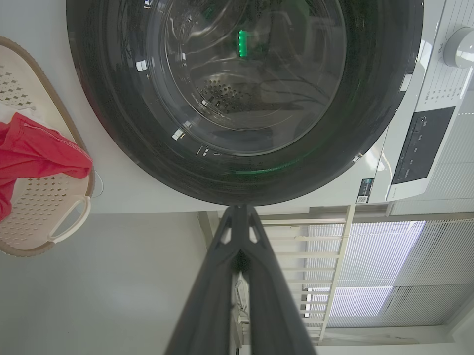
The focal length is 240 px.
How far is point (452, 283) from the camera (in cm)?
191.9
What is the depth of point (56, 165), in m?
0.397
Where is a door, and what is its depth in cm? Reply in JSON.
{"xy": [121, 124], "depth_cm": 37.7}
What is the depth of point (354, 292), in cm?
207.8
